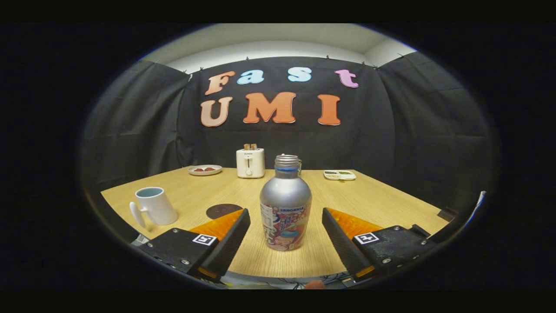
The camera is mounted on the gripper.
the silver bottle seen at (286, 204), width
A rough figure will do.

69 millimetres

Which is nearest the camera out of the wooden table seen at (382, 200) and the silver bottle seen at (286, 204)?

the silver bottle

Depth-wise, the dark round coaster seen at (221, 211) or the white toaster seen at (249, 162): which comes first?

the dark round coaster

